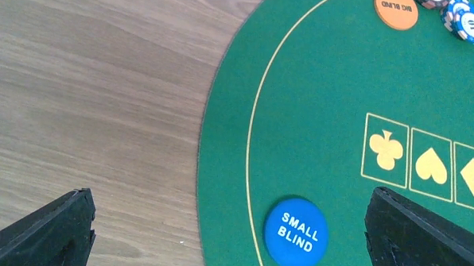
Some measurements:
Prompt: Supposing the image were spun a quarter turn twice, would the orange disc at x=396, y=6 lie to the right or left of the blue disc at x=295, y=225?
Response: left

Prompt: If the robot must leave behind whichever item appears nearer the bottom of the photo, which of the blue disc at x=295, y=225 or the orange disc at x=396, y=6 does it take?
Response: the orange disc

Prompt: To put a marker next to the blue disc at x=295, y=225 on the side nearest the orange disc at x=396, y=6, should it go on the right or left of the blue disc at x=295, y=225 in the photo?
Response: right

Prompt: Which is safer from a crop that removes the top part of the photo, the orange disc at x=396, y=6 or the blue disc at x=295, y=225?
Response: the blue disc

